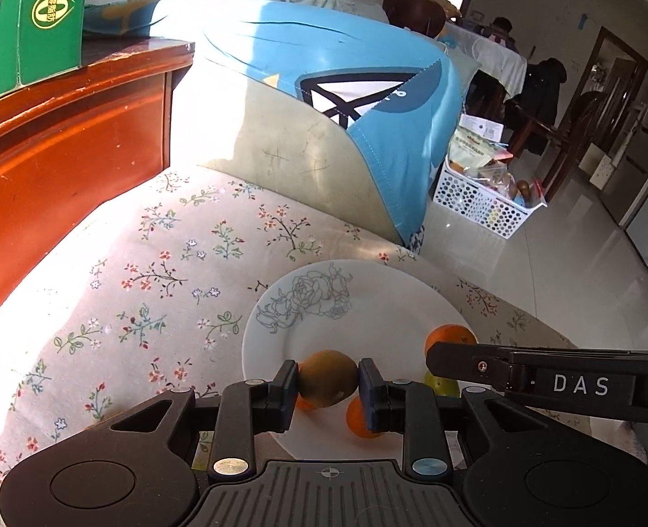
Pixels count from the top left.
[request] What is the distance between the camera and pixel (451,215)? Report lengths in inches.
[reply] I'd estimate 47.4 inches.
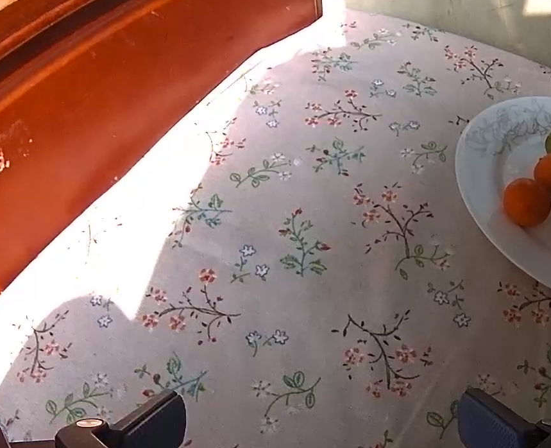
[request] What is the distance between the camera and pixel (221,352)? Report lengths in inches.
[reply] I'd estimate 10.2 inches.
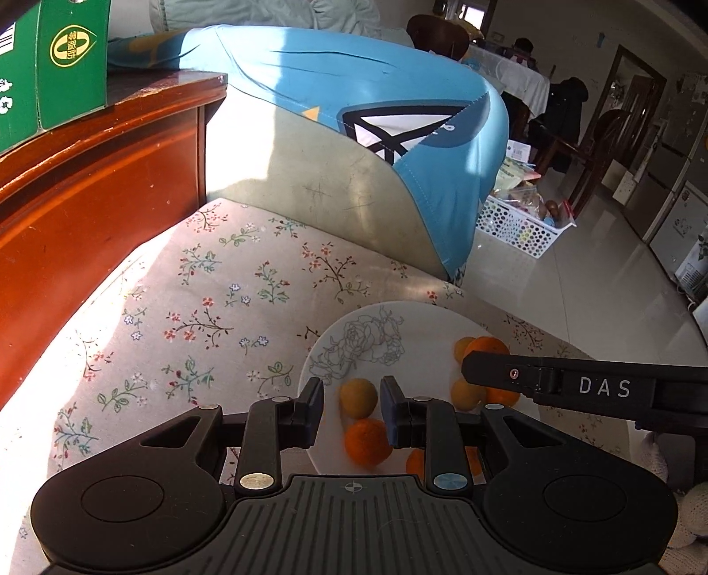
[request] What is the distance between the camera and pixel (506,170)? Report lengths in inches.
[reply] I'd estimate 38.2 inches.
